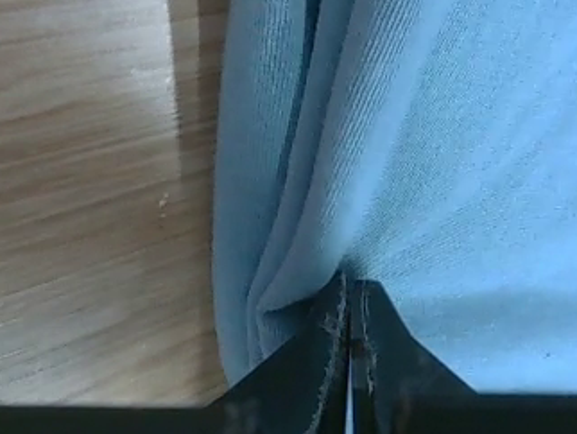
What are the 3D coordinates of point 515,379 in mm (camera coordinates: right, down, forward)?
(66, 47, 198)

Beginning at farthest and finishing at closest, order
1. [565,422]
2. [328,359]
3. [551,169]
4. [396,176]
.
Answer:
[551,169] → [396,176] → [328,359] → [565,422]

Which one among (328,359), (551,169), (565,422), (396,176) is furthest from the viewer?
(551,169)

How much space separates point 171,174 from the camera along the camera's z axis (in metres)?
0.12

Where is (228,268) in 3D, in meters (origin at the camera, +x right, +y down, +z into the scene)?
(-0.011, 0.010, 0.137)

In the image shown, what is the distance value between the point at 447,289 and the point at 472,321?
17 mm

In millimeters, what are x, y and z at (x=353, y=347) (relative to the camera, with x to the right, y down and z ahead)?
(10, 19, 105)

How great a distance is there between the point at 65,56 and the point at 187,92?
21 millimetres

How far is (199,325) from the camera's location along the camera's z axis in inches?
5.79

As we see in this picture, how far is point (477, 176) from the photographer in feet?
0.50

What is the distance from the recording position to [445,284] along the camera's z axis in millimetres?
165

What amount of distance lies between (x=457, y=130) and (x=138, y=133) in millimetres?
65

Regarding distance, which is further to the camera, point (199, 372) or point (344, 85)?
point (199, 372)

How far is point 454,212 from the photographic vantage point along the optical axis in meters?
0.15

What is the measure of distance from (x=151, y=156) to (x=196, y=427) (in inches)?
3.58

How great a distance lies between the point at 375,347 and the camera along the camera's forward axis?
0.10 meters

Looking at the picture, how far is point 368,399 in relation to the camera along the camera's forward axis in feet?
0.27

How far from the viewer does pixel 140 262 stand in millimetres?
131

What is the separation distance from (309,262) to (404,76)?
0.124 feet

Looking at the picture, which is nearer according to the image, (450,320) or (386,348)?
(386,348)

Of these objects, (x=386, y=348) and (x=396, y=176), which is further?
(x=396, y=176)

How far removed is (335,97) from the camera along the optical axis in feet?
0.40
